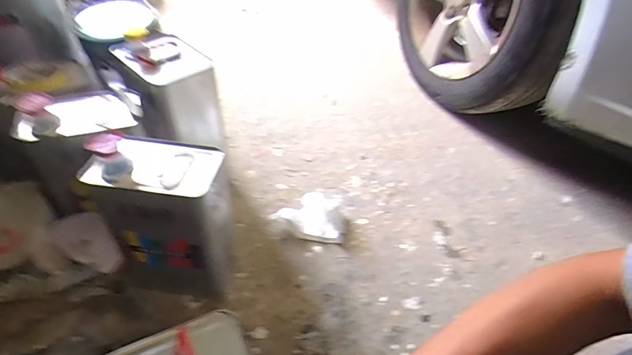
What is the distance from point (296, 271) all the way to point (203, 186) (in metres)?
0.283

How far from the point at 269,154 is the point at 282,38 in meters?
0.779

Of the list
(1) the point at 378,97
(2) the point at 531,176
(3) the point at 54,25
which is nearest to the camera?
(3) the point at 54,25

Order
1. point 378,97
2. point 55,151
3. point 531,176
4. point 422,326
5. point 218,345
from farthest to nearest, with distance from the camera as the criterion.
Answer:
1. point 378,97
2. point 531,176
3. point 422,326
4. point 55,151
5. point 218,345

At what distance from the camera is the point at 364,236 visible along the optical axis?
76.6 centimetres

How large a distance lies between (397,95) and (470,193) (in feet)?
1.285

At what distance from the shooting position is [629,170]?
76.0 cm

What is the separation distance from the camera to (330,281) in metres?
0.685

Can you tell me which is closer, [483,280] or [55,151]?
[55,151]

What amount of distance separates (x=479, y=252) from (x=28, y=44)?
3.155 ft

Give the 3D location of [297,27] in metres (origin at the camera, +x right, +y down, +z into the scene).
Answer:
(-0.074, -0.592, 1.445)

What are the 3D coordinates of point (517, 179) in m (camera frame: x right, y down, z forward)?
(0.505, 0.005, 0.920)

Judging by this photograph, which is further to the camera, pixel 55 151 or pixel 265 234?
pixel 265 234

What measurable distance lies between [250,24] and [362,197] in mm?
1022

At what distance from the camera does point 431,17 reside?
3.474ft

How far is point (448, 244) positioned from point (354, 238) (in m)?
0.198

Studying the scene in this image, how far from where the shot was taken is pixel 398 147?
3.227ft

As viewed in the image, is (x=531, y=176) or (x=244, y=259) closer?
(x=244, y=259)

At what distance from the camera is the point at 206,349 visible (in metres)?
0.439

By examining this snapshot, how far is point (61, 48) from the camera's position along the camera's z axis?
0.718 metres

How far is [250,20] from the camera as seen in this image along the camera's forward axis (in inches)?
59.01

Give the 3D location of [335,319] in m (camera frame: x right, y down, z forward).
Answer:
(0.034, 0.245, 0.631)

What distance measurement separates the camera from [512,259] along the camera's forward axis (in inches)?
29.42
